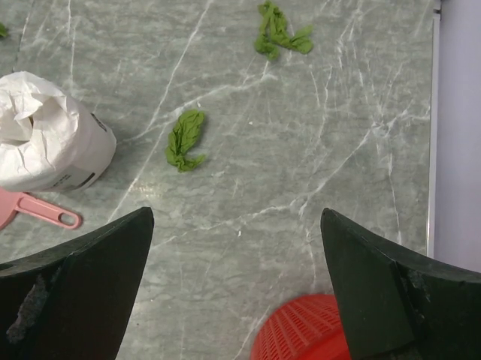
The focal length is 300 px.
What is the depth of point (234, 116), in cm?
41.5
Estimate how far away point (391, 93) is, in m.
0.440
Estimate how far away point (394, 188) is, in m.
0.417
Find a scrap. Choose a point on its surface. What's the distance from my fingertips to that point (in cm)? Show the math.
Where the fingertips would meet: pixel (235, 215), depth ≈ 14.9 cm
Scrap: pixel (185, 139), depth ≈ 39.0 cm
Ahead = object depth − fingertip depth = 39.0 − 14.9 = 24.1 cm
Right of the fingertips ≈ -7.5 cm
Down from the fingertips ≈ -6.9 cm
Total distance = √(ahead² + right² + down²) = √(24.1² + (-7.5)² + (-6.9)²) = 26.2 cm
